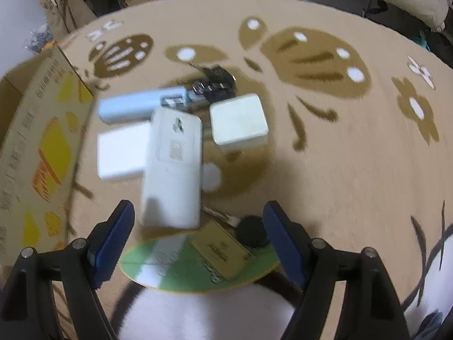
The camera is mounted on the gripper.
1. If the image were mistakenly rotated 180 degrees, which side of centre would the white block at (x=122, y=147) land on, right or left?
Right.
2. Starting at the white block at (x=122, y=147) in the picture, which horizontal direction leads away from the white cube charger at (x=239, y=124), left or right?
Left.
